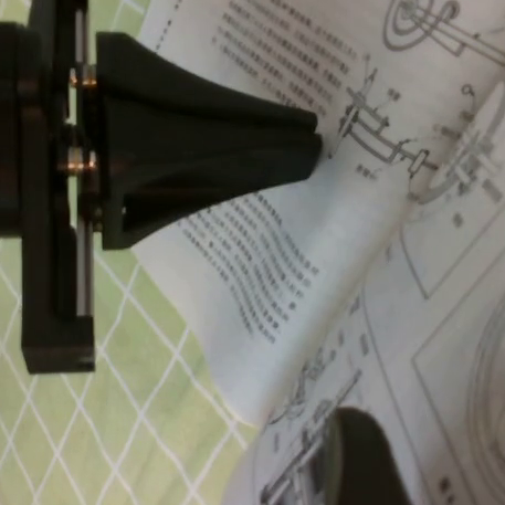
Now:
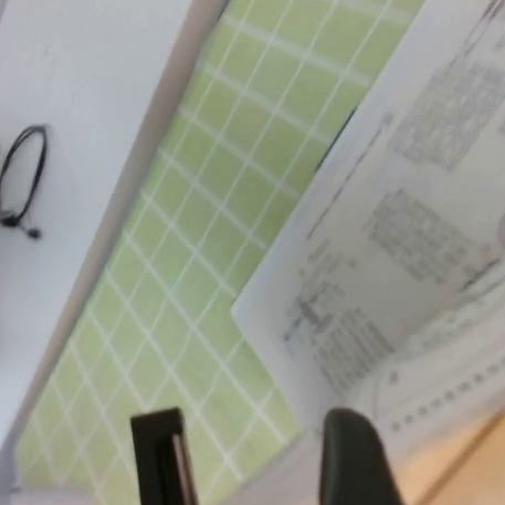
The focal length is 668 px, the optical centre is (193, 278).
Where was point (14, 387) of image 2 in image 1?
out of view
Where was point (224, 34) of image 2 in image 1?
out of view
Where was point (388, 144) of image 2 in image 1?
out of view
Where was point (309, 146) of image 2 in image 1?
out of view
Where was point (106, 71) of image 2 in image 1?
out of view
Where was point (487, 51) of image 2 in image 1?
out of view
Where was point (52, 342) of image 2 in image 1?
out of view
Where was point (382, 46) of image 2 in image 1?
out of view
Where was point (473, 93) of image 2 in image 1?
out of view
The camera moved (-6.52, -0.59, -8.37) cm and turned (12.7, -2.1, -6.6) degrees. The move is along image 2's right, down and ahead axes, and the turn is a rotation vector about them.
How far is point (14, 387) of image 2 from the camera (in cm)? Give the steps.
In image 1: out of view, so can't triangulate
Depth by eye ≈ 69.5 cm
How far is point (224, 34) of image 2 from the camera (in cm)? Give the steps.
In image 1: out of view, so can't triangulate
Depth by eye ≈ 55.7 cm
